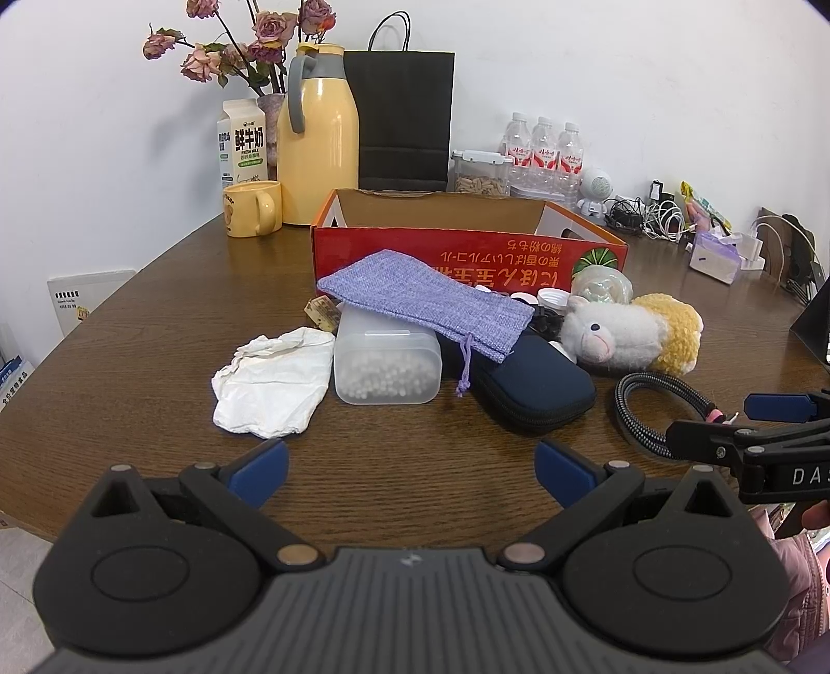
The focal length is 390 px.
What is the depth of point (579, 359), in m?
0.270
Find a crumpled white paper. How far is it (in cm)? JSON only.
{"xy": [274, 380], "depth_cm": 24.3}
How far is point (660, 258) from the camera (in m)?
0.618
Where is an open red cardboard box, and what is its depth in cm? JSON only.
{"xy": [467, 243], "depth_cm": 34.9}
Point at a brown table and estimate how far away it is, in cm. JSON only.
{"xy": [129, 352], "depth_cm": 27.7}
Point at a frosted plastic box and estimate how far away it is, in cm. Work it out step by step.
Position in the image: (387, 365)
Endpoints: (334, 351), (442, 365)
Span in pixels = sqrt((442 - 334)^2 + (365 - 351)^2) = 109 px
Physical span: about 6.5 cm
Depth = focal length * physical span / span in pixels = 390 * 6.5 / 109 = 23.3 cm
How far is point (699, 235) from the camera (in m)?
0.562
